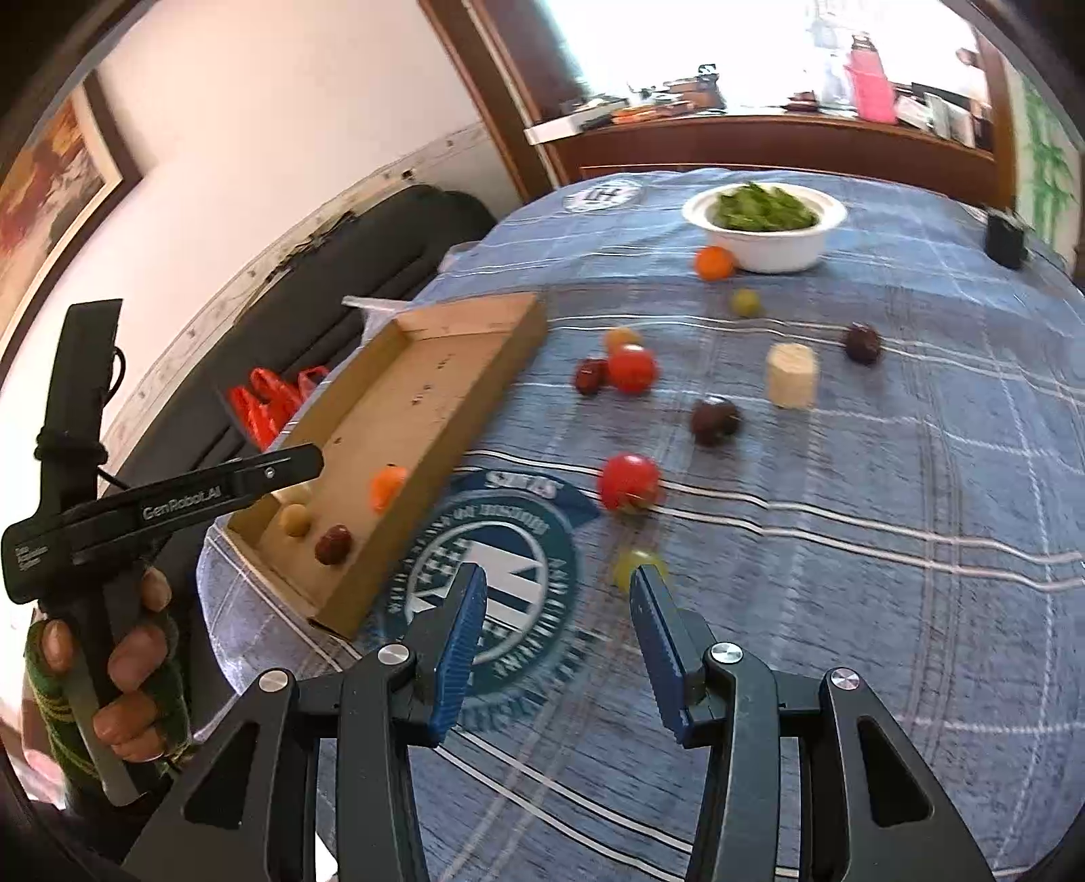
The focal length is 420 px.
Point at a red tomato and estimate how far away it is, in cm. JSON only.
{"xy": [628, 480], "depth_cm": 19.5}
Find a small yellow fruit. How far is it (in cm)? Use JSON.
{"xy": [296, 519], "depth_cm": 28.8}
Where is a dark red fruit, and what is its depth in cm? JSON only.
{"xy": [333, 545], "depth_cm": 25.7}
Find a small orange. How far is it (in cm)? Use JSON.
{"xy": [715, 263], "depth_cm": 29.8}
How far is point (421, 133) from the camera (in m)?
1.158
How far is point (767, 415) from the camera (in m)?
0.216
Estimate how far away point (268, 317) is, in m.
0.985
